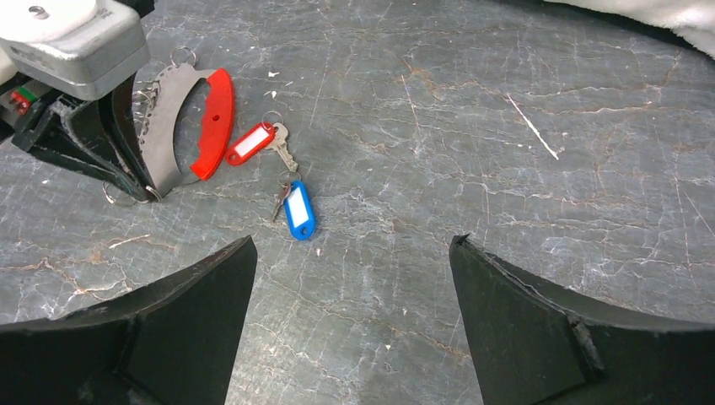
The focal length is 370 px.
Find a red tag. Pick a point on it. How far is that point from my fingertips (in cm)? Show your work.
Where the fingertips would meet: pixel (351, 244), depth ≈ 15.0 cm
Red tag: pixel (254, 141), depth ≈ 30.6 cm
Forward = object depth − fingertip depth = 30.6 − 15.0 = 15.6 cm
Right of the fingertips ≈ -8.4 cm
Down from the fingertips ≈ -6.9 cm
Straight-line distance = √(forward² + right² + down²) = √(15.6² + (-8.4)² + (-6.9)²) = 19.0 cm
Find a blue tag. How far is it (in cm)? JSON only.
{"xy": [298, 210], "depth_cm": 26.8}
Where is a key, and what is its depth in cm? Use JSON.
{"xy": [279, 145], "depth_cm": 30.4}
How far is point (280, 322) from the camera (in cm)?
24.3
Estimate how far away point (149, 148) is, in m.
0.324
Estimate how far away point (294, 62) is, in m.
0.344
